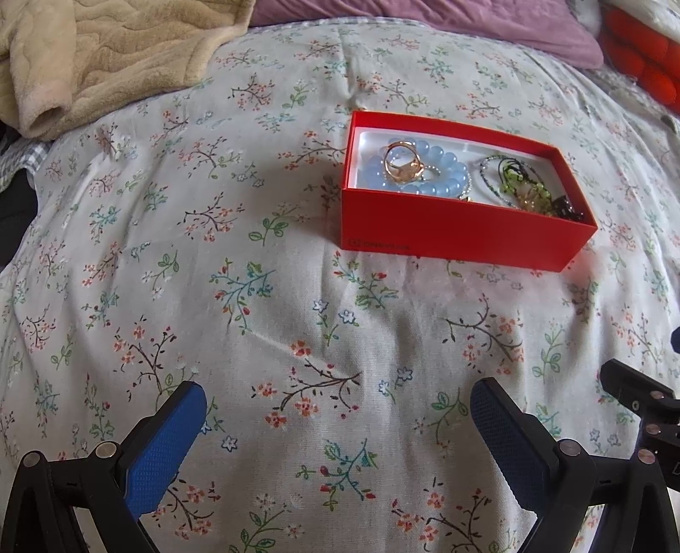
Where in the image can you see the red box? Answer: (459, 229)
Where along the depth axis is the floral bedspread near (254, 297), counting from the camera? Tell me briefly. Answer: 194 mm from the camera.
